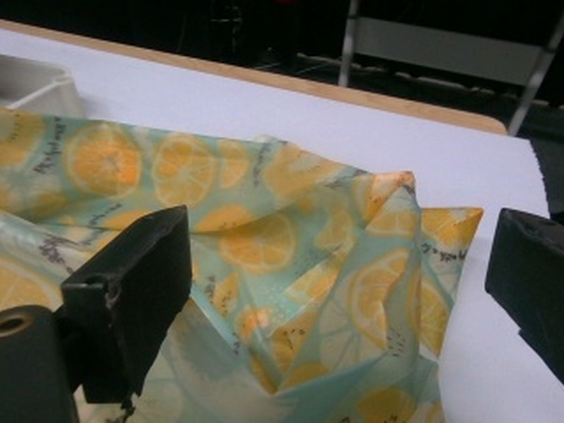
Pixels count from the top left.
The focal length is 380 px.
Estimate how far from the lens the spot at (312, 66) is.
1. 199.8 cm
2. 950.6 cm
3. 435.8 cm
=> 1.
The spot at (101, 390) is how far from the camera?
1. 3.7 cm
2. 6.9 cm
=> 2.
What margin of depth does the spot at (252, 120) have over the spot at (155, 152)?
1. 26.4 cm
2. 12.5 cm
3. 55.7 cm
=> 2.
